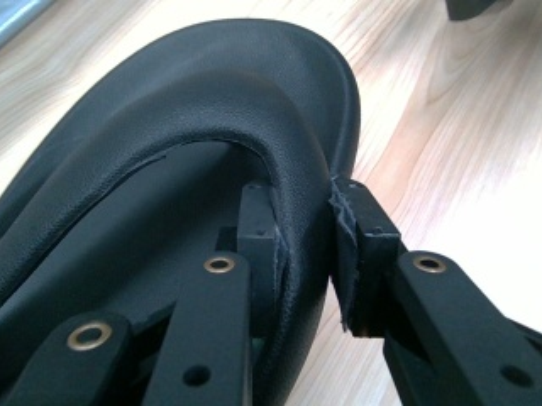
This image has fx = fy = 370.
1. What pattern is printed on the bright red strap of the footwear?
The strap is not bright red but black, and it has no printed pattern, only a leather-like texture.
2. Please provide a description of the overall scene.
A black sandal or slipper with a smooth, leather-like strap rests on a light wood-grain surface. Two black gripper fingers with brass-coloured rings extend from the bottom of the view, with their tips on either side of the strap's edge. Part of another dark object is visible at the top right.
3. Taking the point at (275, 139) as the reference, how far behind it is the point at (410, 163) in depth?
0.122 meters.
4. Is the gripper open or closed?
The gripper is closed around the edge of the footwear, with the material between its two fingertips.
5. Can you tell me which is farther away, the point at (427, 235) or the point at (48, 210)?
The point at (427, 235).
